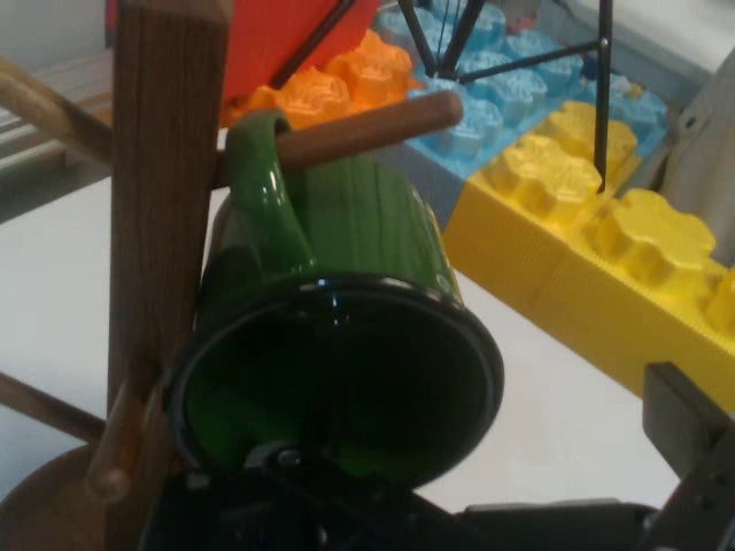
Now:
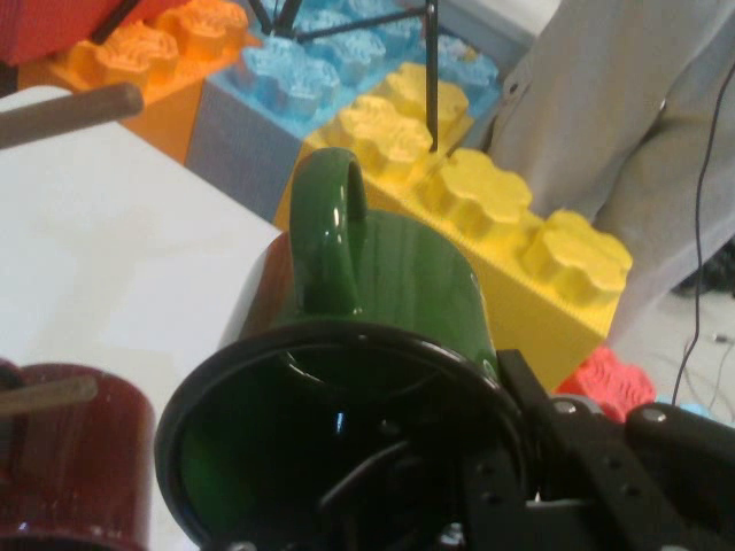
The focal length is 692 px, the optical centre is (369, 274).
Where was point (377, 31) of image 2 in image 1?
[538, 70]
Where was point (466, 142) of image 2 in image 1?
[633, 183]
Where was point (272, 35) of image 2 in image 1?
[436, 77]
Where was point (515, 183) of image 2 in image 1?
[696, 226]
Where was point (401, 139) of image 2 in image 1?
[568, 179]
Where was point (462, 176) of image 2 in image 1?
[637, 218]
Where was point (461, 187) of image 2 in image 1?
[636, 230]
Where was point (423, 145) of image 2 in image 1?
[591, 185]
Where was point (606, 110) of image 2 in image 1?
out of view
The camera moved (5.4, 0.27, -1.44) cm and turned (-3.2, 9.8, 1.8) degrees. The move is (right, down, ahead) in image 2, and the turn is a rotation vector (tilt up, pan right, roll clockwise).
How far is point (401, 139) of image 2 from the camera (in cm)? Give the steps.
In image 1: (568, 179)
Lens distortion: small
Without the rotation = (568, 179) rotated by (3.2, -9.8, -1.8) degrees = (442, 139)
Disparity in x = 442 - 401 = 41 px
Pixels from centre = 442 - 369 = 73 px
Depth = (focal length · move right - pixels from centre · move ahead) / disparity = (692 · 5.4 - 73 · (-1.44)) / 41 = (3736.8 - (-105.12)) / 41 = 3841.92 / 41 = 93.7 cm
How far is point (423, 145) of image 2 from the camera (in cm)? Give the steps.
In image 1: (591, 185)
Lens distortion: small
Without the rotation = (591, 185) rotated by (3.2, -9.8, -1.8) degrees = (464, 145)
Disparity in x = 464 - 423 = 41 px
Pixels from centre = 464 - 369 = 95 px
Depth = (focal length · move right - pixels from centre · move ahead) / disparity = (692 · 5.4 - 95 · (-1.44)) / 41 = (3736.8 - (-136.8)) / 41 = 3873.6 / 41 = 94.5 cm
